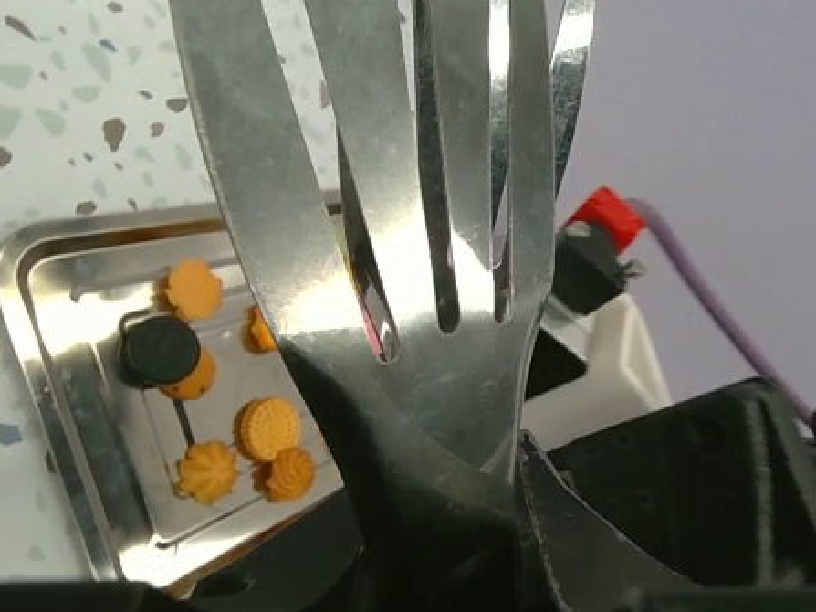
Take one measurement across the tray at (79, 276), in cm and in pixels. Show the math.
Physical span: about 14.9 cm
Edges: (42, 426), (250, 352)
Span in the image = sqrt((250 - 42)^2 + (426 - 352)^2) = 221 px
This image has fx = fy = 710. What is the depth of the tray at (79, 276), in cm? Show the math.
Depth = focal length * physical span / span in the image = 710 * 14.9 / 221 = 47.9 cm
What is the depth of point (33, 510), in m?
0.402
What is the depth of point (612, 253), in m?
0.200
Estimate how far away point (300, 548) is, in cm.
8.2
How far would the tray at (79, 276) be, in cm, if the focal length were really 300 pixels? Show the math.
Depth = focal length * physical span / span in the image = 300 * 14.9 / 221 = 20.2 cm
